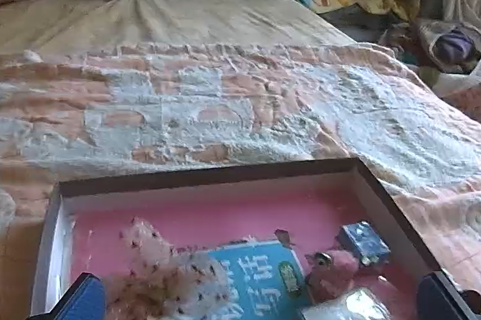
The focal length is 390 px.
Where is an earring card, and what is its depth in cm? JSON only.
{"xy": [347, 319], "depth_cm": 26.3}
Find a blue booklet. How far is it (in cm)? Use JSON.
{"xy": [253, 281], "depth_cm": 29.6}
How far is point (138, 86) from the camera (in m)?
0.541
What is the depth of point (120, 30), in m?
0.754
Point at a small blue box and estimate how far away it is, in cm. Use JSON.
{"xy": [362, 244], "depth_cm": 30.8}
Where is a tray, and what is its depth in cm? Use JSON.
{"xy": [209, 172], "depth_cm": 35.5}
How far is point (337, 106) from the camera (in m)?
0.577
